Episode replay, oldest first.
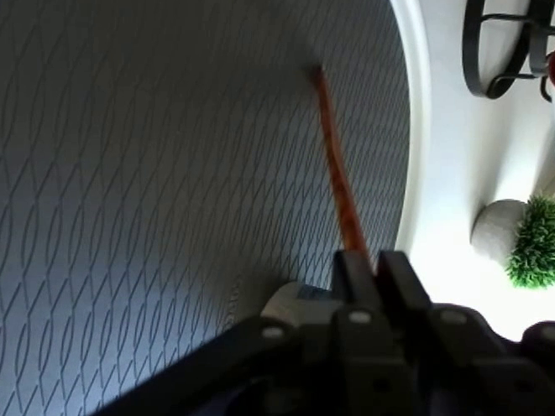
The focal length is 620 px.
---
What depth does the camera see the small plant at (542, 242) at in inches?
From the viewpoint of this photo, the small plant at (542, 242) is 28.5 in away.

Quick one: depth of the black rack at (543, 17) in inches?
The scene depth at the black rack at (543, 17) is 21.1 in.

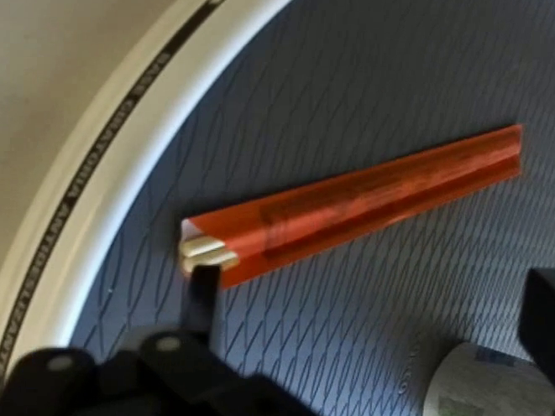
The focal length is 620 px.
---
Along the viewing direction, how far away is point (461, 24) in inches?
The picture puts point (461, 24) at a depth of 10.8 in.

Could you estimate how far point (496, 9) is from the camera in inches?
As far as I can tell, point (496, 9) is 11.5 in from the camera.

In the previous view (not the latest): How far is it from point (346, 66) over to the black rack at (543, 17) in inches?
The estimated distance from the black rack at (543, 17) to point (346, 66) is 10.5 in.

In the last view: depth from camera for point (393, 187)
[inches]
Point (393, 187) has a depth from the camera of 10.5 in.

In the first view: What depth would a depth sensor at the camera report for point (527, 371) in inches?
Point (527, 371) sits 4.0 in from the camera.

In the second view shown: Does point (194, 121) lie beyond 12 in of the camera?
no

